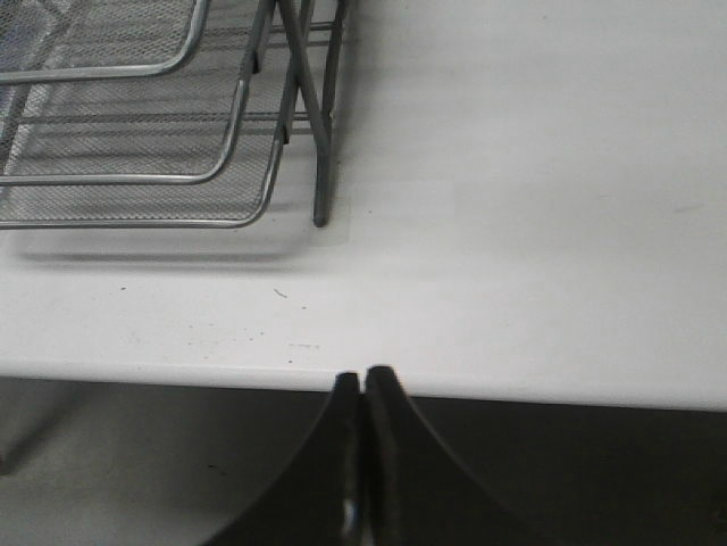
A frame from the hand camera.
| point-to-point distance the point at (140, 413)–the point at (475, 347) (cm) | 102 |
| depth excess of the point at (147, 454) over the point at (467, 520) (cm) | 107 |
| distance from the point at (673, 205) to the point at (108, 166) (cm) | 41 |
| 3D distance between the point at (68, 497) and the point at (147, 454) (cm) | 17 |
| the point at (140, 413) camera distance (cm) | 117 |
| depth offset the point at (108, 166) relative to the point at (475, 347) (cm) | 11 |
